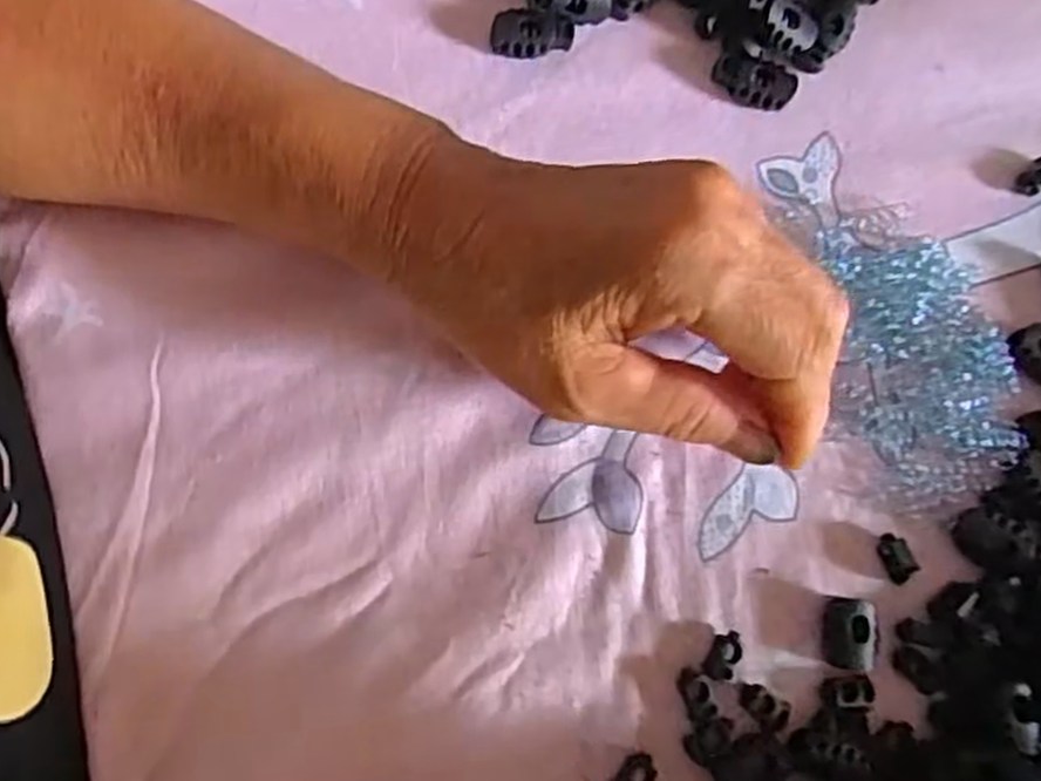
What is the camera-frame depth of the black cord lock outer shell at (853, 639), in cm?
29.1
